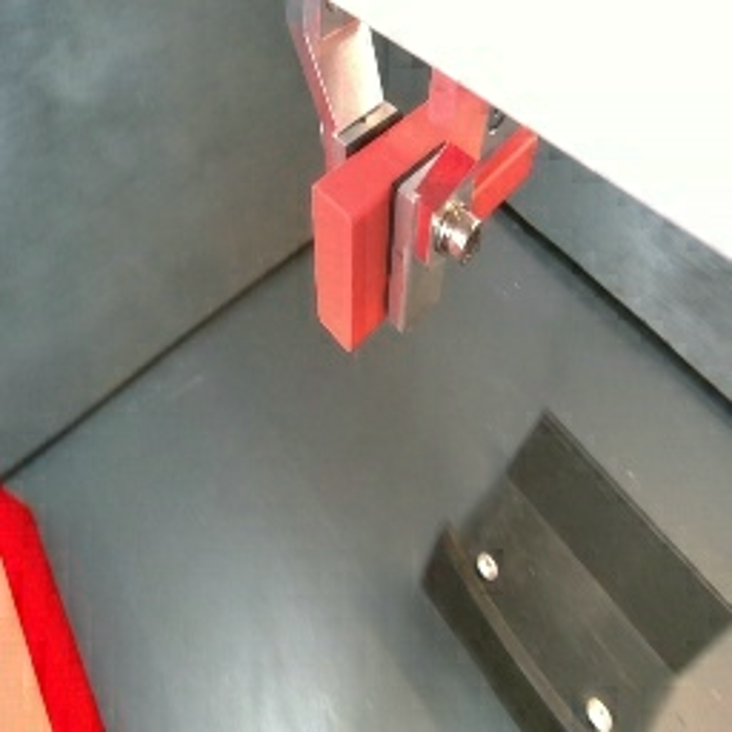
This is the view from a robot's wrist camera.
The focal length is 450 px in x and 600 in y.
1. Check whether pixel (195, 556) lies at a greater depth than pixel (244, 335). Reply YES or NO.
NO
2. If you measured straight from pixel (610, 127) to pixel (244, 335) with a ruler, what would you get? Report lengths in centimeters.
29.9
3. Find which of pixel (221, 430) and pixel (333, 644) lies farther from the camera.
pixel (221, 430)
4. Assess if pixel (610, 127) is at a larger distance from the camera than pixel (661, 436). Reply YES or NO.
NO
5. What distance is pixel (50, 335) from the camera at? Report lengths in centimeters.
29.3
